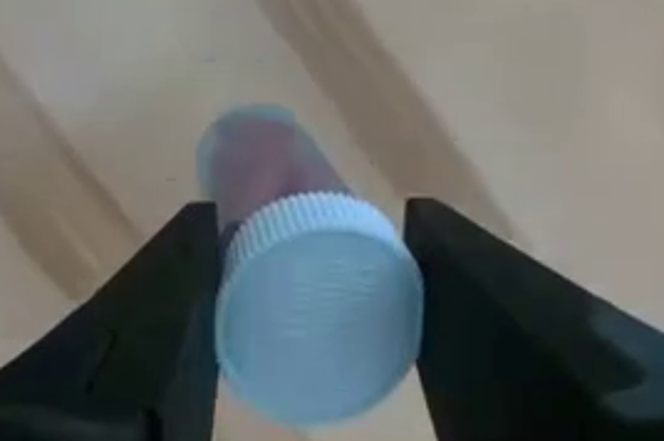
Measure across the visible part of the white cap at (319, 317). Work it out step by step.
True size ≈ 2.7 cm
Endpoints: (319, 194), (319, 422)
Size in pixels = 422 − 194 = 228 px
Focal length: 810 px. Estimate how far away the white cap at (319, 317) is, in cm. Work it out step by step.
Distance from the camera = focal length × true size / size in pixels = 810 × 2.7 / 228 = 9.6 cm
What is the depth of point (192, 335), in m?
0.074
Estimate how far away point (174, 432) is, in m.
0.068
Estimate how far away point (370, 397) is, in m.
0.097
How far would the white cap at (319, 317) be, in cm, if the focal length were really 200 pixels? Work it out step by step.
Distance from the camera = focal length × true size / size in pixels = 200 × 2.7 / 228 = 2.4 cm
